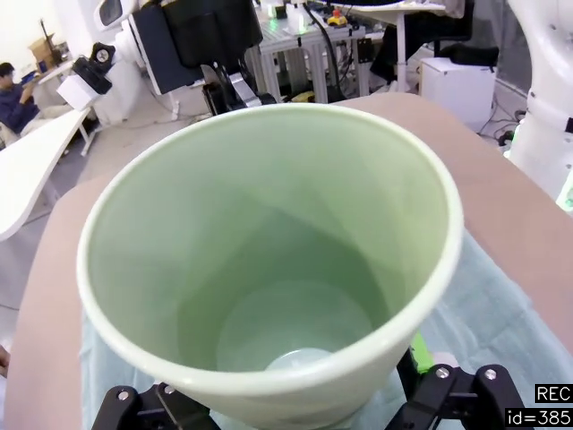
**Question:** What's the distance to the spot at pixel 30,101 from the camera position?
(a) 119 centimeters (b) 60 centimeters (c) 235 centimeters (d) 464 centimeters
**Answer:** c

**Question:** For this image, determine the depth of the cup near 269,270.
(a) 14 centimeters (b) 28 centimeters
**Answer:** a

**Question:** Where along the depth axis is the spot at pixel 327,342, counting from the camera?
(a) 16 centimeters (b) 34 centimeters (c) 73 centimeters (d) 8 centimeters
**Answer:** a

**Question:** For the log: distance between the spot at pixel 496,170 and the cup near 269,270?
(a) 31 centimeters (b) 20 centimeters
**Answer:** a

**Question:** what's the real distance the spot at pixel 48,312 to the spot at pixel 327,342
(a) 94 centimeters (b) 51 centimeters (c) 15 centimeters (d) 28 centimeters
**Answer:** d

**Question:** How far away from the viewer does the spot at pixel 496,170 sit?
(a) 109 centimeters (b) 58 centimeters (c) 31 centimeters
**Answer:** c

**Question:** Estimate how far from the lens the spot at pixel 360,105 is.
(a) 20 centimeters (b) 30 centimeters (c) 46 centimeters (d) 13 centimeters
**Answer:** c

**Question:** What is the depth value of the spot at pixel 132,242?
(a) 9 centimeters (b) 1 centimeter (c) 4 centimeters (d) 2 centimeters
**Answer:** a

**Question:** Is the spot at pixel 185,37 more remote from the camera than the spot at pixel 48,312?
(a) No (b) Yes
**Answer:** a

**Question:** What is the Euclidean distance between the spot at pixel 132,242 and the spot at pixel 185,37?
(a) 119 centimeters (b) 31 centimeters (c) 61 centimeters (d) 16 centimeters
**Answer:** d

